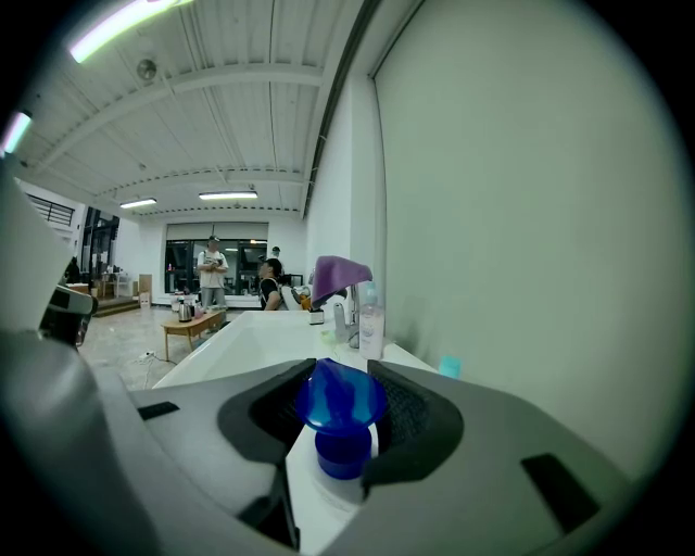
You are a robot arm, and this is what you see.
> how far away is the purple cloth near (339, 277) from the camera in this shot
42.9 centimeters
> In this picture, how far from the camera is the surface at (389, 242)?
73.5 centimeters
> How far from the camera would you say the surface at (382, 160) is?
75.6 centimeters
